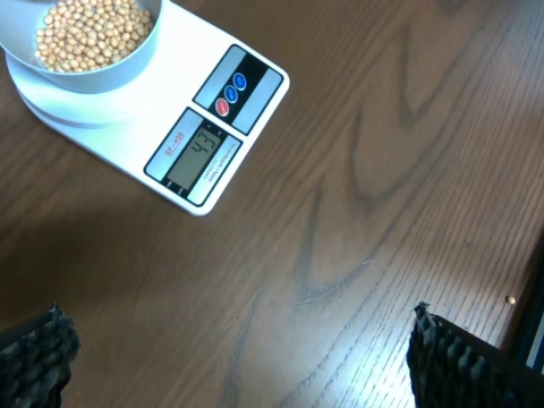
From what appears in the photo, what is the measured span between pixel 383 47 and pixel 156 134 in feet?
0.786

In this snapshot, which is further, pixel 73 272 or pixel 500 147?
pixel 500 147

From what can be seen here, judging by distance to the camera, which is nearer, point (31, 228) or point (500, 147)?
point (31, 228)

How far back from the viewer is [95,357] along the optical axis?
0.267 m

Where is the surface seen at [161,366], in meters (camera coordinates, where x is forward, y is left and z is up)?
(0.273, 0.084, -0.123)

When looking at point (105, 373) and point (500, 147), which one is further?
point (500, 147)

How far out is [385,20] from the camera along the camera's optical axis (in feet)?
1.246

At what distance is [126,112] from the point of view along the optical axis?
0.284 meters

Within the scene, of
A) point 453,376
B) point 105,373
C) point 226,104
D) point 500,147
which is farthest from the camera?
point 500,147

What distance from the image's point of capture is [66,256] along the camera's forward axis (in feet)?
0.921

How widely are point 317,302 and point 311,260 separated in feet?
0.112

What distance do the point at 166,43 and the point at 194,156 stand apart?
100mm

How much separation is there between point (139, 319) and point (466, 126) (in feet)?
1.119

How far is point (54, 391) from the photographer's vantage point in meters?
0.089

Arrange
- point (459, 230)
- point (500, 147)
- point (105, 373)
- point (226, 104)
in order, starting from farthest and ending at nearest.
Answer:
point (500, 147) > point (459, 230) > point (226, 104) > point (105, 373)

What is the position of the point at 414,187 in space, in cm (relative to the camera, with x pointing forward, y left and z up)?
(33.9, -12.7, 1.5)

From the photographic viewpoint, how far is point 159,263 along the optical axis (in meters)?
0.291

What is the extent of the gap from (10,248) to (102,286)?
79 millimetres

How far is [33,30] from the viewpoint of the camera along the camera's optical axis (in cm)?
26.8

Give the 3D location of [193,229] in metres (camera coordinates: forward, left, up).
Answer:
(0.301, 0.065, -0.021)

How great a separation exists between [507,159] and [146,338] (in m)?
0.359

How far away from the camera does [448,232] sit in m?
0.334

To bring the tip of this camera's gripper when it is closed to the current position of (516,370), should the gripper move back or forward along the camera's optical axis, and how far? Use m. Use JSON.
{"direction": "back", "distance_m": 0.025}

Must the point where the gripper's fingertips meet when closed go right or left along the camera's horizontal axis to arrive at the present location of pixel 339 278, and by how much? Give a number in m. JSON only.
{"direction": "right", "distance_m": 0.063}

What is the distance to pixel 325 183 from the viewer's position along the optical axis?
0.328m

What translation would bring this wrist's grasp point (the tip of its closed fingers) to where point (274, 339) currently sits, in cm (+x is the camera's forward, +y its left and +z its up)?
(19.6, -1.0, -7.3)

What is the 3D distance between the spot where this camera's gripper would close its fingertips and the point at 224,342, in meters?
0.205
